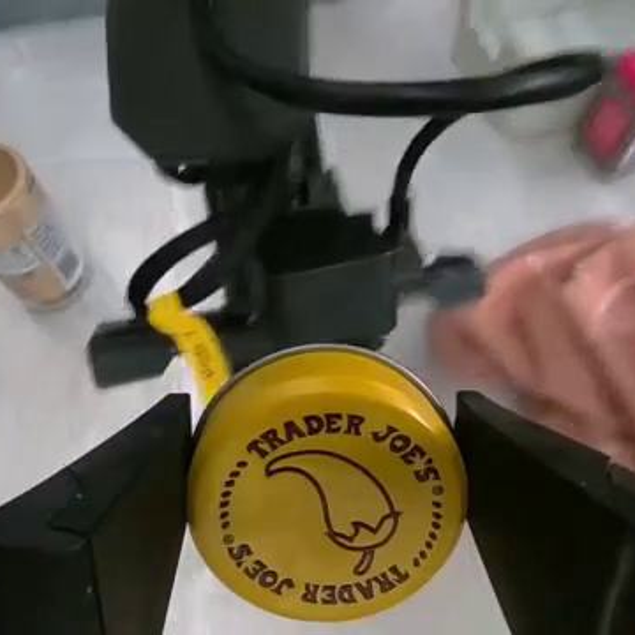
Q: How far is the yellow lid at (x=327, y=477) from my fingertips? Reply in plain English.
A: The yellow lid at (x=327, y=477) lies roughly 0.7 in from the fingertips.
